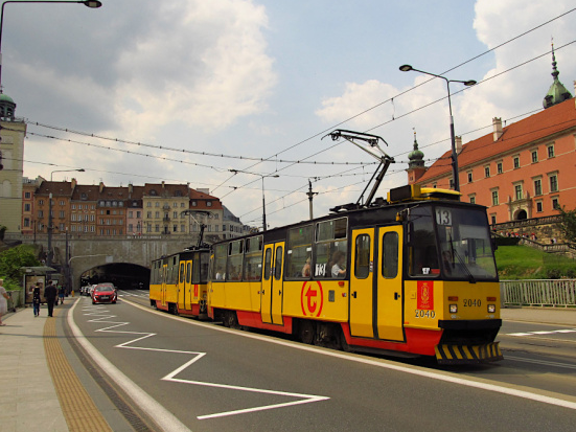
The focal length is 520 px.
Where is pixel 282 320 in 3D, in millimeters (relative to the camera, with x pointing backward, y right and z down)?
(-13554, -136, 2735)

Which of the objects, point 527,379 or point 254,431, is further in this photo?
point 527,379

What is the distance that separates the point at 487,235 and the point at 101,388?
7201 millimetres

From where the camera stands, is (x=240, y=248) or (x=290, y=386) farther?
(x=240, y=248)

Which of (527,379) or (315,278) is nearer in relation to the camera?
(527,379)

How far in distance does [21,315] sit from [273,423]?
24.1m

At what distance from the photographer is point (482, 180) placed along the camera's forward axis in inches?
2962

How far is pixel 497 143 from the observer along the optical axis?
244 ft

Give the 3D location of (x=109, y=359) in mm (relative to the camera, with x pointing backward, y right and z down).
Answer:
(-11217, -3865, 3100)

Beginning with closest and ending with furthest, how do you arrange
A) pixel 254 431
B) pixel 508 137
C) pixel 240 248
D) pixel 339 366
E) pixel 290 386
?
pixel 254 431, pixel 290 386, pixel 339 366, pixel 240 248, pixel 508 137

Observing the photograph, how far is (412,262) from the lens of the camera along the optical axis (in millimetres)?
9242

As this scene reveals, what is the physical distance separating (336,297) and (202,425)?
5696mm

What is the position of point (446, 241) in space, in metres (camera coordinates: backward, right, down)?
(-9.19, 2.81, 0.45)

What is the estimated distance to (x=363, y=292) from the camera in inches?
404

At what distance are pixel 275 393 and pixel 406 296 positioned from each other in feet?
10.7

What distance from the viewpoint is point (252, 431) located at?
5.48 meters

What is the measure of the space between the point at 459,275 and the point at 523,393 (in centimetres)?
259

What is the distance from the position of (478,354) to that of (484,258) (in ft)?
5.62

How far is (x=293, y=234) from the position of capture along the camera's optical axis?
44.4 ft

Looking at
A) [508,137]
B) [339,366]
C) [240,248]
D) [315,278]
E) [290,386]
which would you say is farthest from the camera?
[508,137]

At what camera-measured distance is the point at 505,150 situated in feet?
230

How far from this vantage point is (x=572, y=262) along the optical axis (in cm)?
4058

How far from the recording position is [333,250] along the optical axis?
1150 cm
